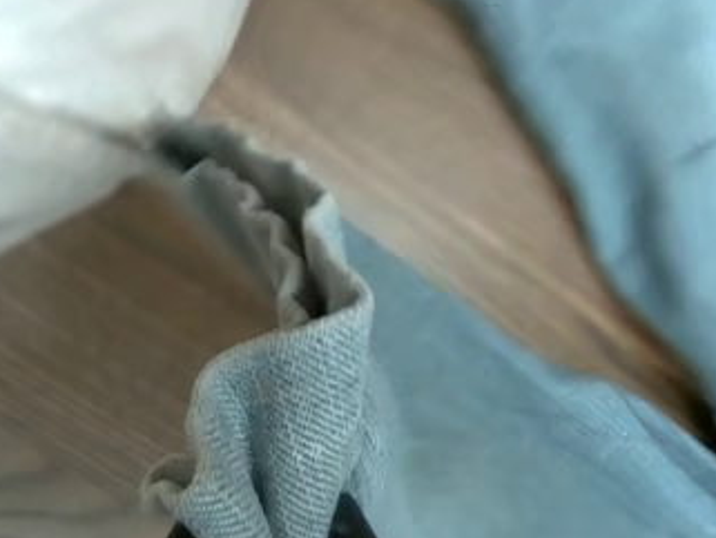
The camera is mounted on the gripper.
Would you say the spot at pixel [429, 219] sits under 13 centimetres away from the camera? no
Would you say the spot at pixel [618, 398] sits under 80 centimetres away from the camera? yes
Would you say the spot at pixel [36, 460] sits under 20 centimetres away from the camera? no
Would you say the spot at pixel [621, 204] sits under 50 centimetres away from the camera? yes
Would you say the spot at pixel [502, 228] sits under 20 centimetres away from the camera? no
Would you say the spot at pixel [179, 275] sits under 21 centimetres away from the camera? no
